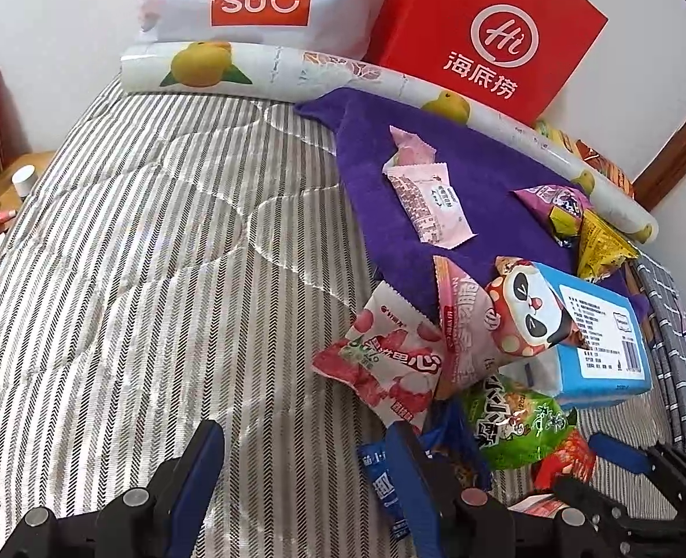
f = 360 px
Need the farther of the blue box @ x=600, y=334 and the lemon-print roll @ x=207, y=66 from the camera. Reply in plain English. -> The more distant is the lemon-print roll.
How distant is the purple towel @ x=504, y=166 from the panda-print packet @ x=524, y=312? Reply in plain English. -> Roughly 28 centimetres in a straight line.
Can you estimate how far the green packet @ x=512, y=415 is from the pink strawberry packet @ x=380, y=363? Reply in plain English. -> That's roughly 8 centimetres.
i need the depth for the dark blue packet @ x=382, y=491
Reply in plain English. -> It's about 15 centimetres away.
Who's closer to the camera, the panda-print packet @ x=524, y=312 or the purple towel @ x=504, y=166? Reply in plain English. -> Going with the panda-print packet.
Please give distance of the dark blue packet @ x=382, y=491 from the blue box @ x=600, y=334. Reply in plain English. -> approx 18 centimetres
How much distance separates the camera from the green packet @ x=512, y=415? Reply in plain English. -> That's 16 centimetres.
Between pixel x=185, y=493 and pixel x=305, y=150, which is at greater depth? Reply in plain English. -> Farther: pixel x=305, y=150
